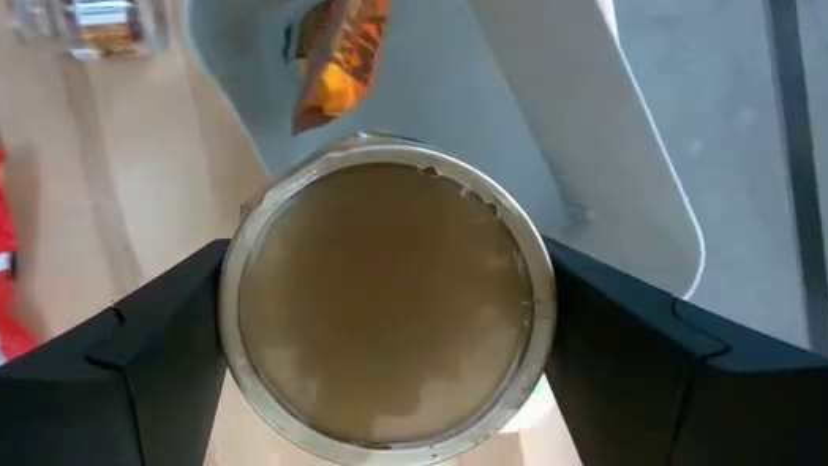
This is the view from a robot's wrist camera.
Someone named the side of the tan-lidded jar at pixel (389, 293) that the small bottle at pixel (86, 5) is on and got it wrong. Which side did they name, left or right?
Right
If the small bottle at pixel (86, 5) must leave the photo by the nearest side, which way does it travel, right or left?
Left
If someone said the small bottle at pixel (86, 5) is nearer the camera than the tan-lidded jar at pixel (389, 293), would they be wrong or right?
Wrong
